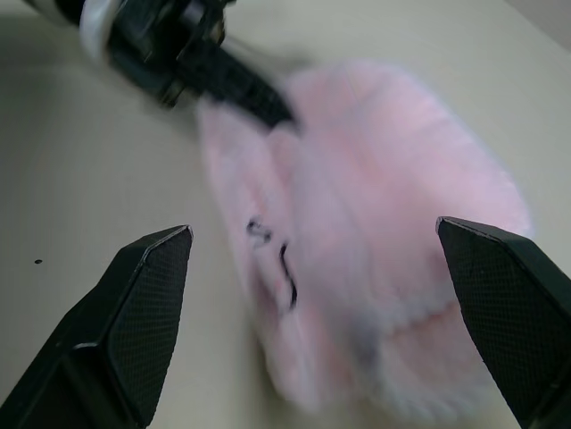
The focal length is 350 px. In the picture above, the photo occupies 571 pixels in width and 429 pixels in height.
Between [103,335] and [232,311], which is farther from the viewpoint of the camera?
[232,311]

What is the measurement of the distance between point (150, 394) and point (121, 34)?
0.497ft

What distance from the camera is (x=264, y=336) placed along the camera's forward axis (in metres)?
0.142

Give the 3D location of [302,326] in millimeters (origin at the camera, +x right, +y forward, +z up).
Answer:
(8, 134, -43)

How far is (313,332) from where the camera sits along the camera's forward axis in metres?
0.131

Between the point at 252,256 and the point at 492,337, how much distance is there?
101 mm

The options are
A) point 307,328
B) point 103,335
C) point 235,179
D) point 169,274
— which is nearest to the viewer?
point 103,335

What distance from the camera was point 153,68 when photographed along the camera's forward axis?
0.168 metres

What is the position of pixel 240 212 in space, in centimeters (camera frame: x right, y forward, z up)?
(-2.0, 17.1, 0.1)

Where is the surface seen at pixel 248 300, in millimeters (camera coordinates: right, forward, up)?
(-14, 150, -37)

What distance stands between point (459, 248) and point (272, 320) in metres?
0.080

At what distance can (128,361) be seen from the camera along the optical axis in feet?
0.204

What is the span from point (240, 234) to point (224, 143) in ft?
0.193

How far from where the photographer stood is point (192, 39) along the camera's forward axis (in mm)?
167

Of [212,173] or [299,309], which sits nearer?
[299,309]

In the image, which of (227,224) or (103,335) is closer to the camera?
(103,335)

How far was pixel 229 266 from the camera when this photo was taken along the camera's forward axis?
0.158m

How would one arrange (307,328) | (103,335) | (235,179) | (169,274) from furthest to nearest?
(235,179) → (307,328) → (169,274) → (103,335)

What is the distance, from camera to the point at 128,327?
6.3 centimetres

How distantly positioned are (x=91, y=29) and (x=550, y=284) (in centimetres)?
18.5

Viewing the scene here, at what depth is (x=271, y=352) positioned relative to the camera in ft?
0.453

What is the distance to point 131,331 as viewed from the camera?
64 millimetres

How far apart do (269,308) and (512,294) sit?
95 millimetres
